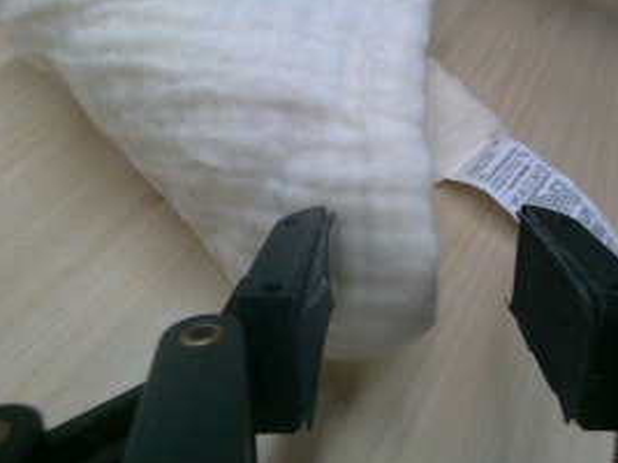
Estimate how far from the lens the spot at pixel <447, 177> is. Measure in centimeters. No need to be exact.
18 centimeters
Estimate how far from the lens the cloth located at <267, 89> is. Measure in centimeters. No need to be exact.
14 centimeters
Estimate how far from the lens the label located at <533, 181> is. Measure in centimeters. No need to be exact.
18 centimeters
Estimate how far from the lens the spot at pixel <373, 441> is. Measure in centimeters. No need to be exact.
13 centimeters
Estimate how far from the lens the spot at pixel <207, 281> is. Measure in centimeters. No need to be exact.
14 centimeters
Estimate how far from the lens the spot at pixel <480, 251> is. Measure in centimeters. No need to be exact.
17 centimeters
